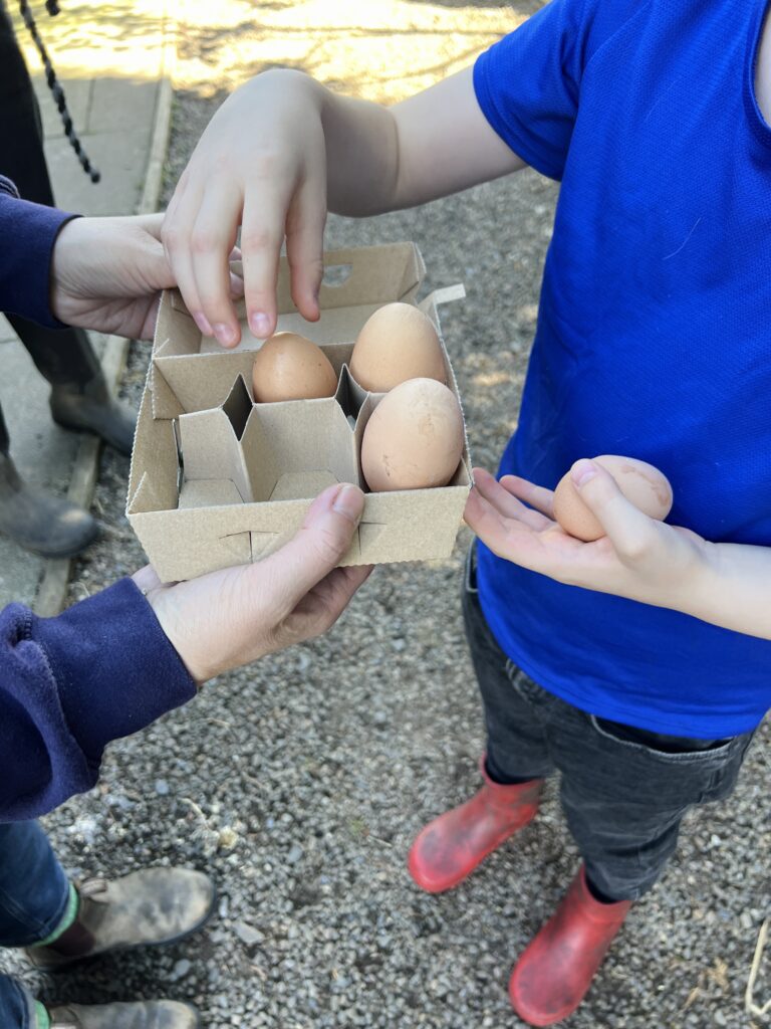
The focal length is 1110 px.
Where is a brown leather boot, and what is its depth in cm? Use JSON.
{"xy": [130, 915], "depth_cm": 100.4}
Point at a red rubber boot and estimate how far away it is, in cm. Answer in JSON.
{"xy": [471, 832], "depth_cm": 105.4}
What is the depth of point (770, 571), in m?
0.630
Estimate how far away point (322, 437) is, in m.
0.737
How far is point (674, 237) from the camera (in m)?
0.631
